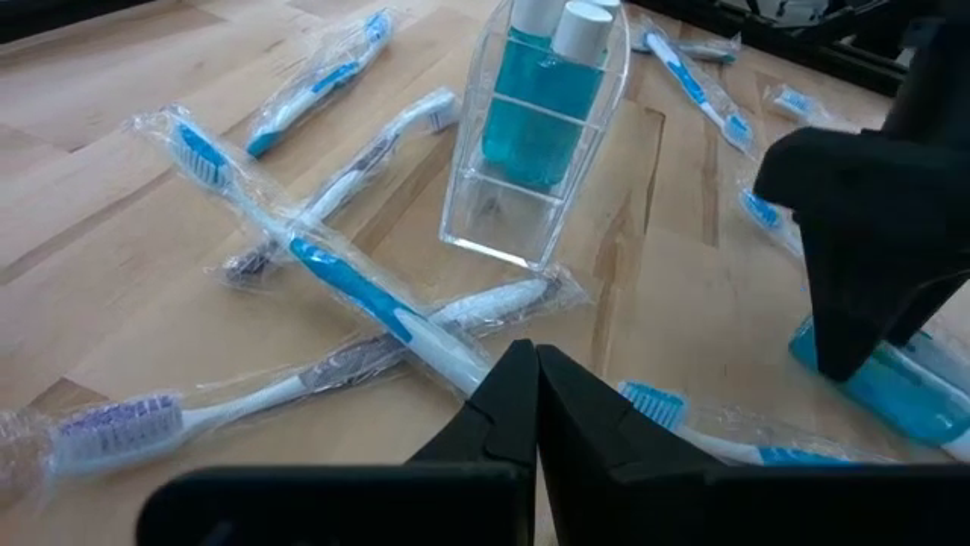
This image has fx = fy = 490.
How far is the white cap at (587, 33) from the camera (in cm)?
16.3
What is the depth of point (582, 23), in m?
0.16
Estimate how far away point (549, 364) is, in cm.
9.3
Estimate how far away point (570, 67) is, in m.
0.17
